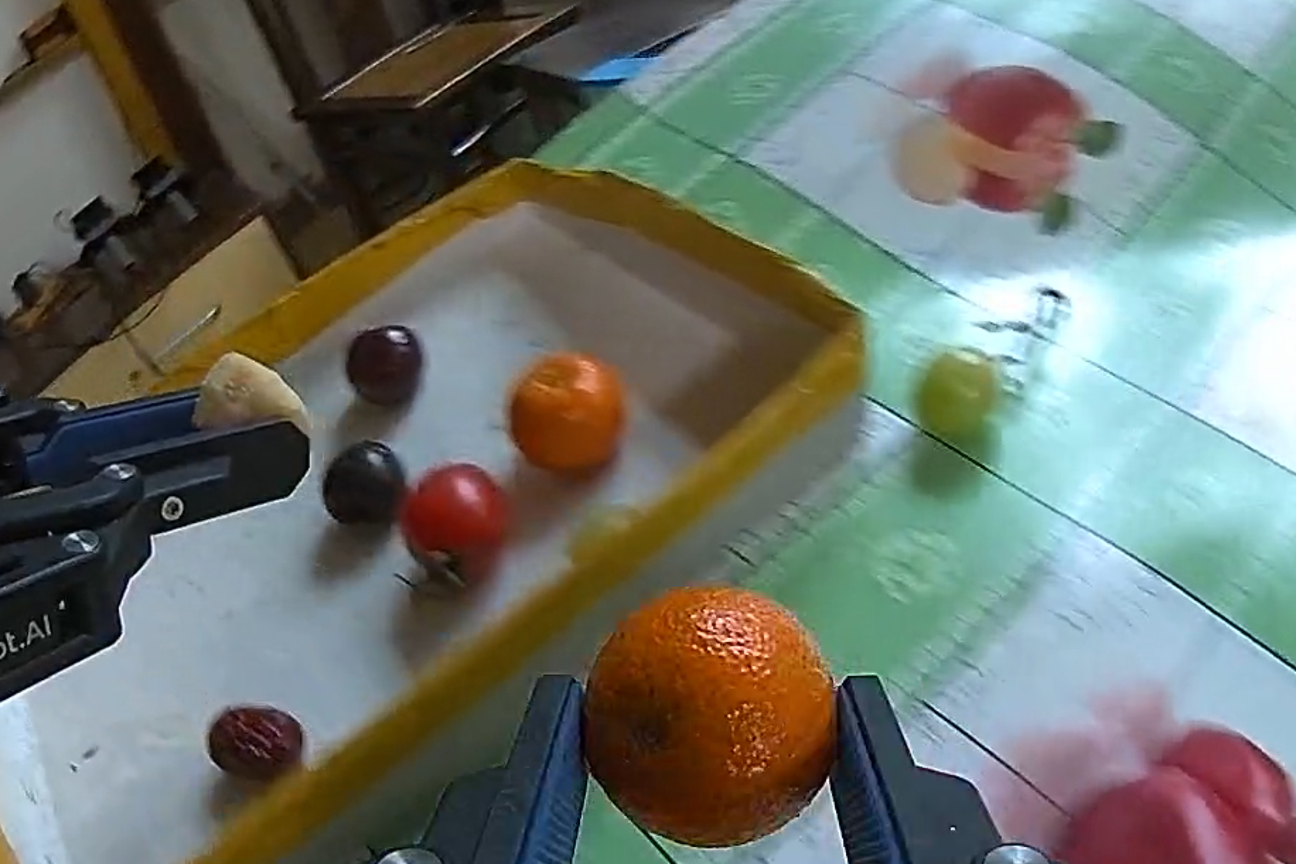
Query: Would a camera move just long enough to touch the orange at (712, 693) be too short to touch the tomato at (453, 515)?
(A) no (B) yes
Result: B
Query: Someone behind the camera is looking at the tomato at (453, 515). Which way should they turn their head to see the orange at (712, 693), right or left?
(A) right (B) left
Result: A
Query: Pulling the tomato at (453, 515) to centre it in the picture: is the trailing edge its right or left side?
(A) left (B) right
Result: A
